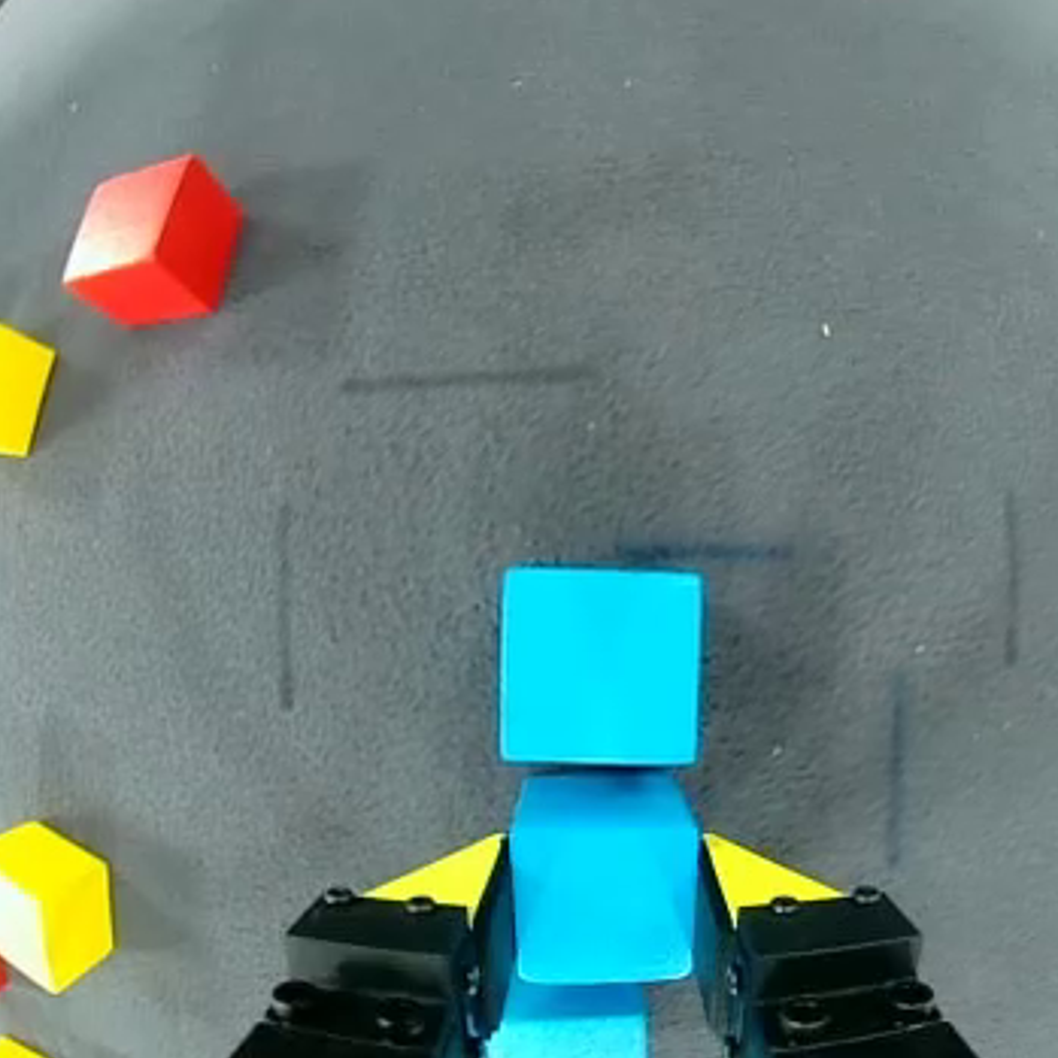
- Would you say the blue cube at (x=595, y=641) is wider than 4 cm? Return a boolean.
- false
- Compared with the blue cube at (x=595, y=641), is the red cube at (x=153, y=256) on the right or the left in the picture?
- left
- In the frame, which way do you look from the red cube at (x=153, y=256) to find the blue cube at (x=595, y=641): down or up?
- down
